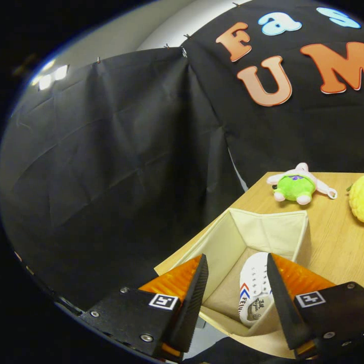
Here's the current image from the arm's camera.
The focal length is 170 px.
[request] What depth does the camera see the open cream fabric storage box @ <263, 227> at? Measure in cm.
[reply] The camera is separated from the open cream fabric storage box @ <263, 227> by 29.0 cm.
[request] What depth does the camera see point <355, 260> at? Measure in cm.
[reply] The camera is separated from point <355, 260> by 15.9 cm.
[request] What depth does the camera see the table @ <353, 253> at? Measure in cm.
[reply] The camera is separated from the table @ <353, 253> by 17.7 cm.
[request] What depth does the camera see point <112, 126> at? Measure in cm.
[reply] The camera is separated from point <112, 126> by 82.1 cm.
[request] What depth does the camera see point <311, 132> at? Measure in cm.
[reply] The camera is separated from point <311, 132> by 56.5 cm.
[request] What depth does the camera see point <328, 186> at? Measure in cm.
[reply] The camera is separated from point <328, 186> by 43.0 cm.
